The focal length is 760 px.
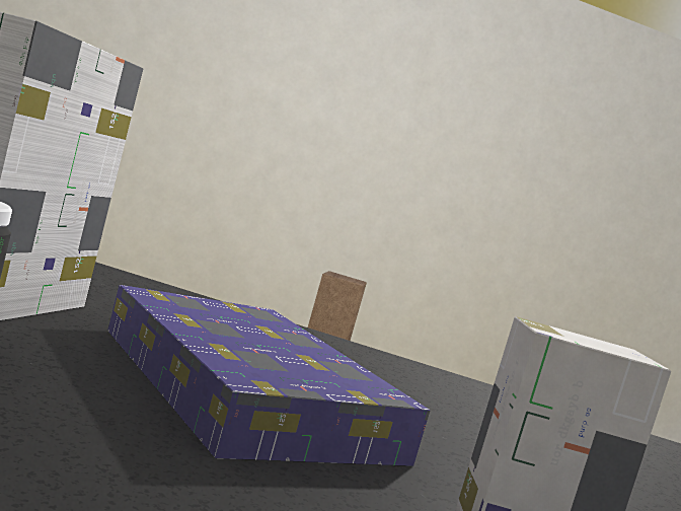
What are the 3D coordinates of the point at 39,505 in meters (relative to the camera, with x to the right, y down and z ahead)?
(-0.168, 0.140, 0.419)

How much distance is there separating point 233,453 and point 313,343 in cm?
23.7

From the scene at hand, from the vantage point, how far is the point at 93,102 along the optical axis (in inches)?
30.66

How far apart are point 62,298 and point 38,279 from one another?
0.06 meters

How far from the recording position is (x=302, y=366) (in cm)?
67.5

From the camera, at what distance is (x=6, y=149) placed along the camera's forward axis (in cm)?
67.2

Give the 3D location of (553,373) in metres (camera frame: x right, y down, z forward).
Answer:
(0.136, 0.075, 0.487)

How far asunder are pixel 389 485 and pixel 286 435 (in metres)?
0.09

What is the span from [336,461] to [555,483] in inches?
7.32

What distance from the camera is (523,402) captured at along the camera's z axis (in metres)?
0.49

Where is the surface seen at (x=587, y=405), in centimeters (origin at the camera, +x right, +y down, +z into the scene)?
(15.7, 9.5, 48.8)

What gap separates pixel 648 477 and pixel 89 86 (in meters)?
0.73

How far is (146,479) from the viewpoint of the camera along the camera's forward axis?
0.49m

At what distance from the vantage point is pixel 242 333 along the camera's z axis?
73.8 cm

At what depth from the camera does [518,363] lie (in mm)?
505

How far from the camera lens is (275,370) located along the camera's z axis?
0.64m

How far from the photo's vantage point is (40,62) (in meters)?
0.68
